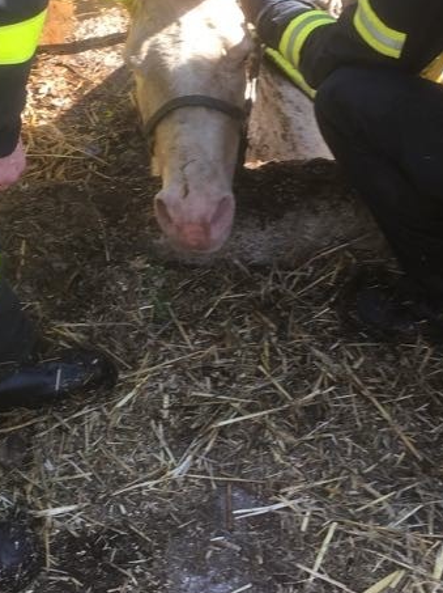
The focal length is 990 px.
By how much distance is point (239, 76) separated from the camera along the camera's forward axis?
11.7 feet

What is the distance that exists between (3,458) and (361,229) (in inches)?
62.8

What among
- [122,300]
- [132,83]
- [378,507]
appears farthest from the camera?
[132,83]

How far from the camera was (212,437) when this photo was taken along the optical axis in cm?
320

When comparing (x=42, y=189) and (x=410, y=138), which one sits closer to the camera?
(x=410, y=138)

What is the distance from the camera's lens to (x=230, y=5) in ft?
12.4

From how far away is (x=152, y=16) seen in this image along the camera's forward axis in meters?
3.74

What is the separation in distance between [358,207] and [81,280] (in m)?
1.12

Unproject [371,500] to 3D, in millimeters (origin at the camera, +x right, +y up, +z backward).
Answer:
(443, -593, -3003)

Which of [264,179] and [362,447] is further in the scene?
[264,179]

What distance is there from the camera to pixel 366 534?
2914 millimetres

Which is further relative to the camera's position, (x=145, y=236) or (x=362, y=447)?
(x=145, y=236)

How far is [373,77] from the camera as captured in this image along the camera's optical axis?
318cm

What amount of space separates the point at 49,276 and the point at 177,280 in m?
0.48

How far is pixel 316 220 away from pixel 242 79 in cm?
65

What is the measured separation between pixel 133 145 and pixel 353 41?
1320 millimetres

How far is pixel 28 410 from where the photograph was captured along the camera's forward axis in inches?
129

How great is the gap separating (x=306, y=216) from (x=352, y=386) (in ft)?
2.79

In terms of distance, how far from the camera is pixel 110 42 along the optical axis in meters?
4.77

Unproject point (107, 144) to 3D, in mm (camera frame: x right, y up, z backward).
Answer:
(-490, 654, -4214)

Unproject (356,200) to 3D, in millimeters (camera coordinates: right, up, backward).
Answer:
(539, 384, -3933)

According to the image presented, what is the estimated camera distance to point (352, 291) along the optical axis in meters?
3.60

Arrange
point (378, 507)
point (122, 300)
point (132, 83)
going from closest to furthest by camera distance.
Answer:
point (378, 507)
point (122, 300)
point (132, 83)
